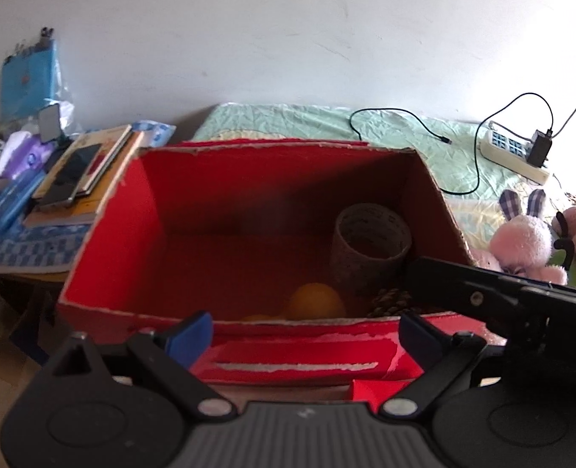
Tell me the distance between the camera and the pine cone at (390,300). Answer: 26.9 centimeters.
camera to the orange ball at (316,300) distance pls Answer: 26.0 centimeters.
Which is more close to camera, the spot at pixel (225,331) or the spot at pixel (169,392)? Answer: The spot at pixel (169,392).
